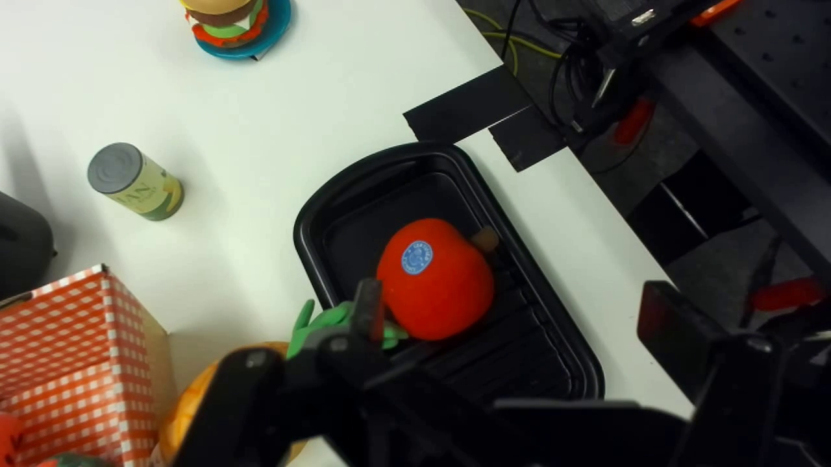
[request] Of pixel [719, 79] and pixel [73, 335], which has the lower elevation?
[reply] Pixel [73, 335]
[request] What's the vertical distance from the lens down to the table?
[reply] 370 millimetres
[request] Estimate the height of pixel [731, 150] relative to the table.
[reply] 73 millimetres
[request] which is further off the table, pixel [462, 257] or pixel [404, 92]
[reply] Pixel [462, 257]
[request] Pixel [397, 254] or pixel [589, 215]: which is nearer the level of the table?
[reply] Pixel [589, 215]
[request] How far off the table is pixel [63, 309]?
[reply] 77 millimetres
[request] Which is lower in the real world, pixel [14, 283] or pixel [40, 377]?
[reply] Pixel [40, 377]
